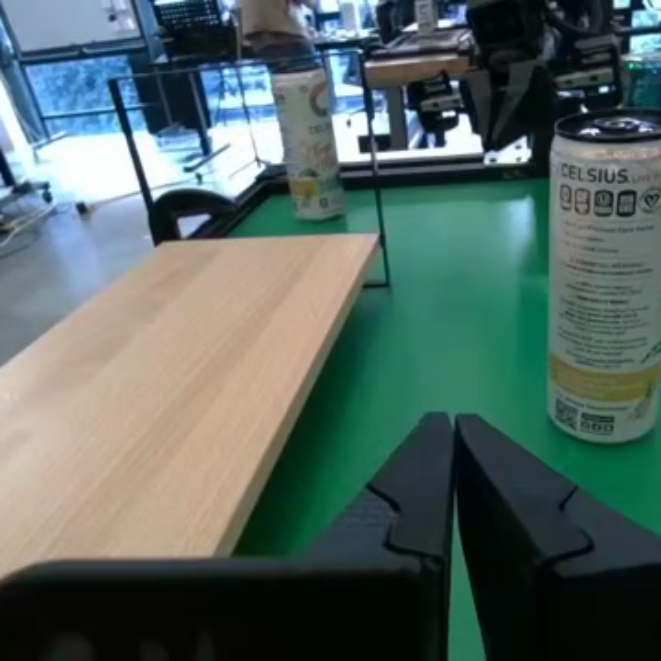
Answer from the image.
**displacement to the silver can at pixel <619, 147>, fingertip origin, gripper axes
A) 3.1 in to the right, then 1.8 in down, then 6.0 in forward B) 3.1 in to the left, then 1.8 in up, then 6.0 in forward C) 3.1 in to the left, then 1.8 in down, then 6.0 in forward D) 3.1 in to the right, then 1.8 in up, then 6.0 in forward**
D)

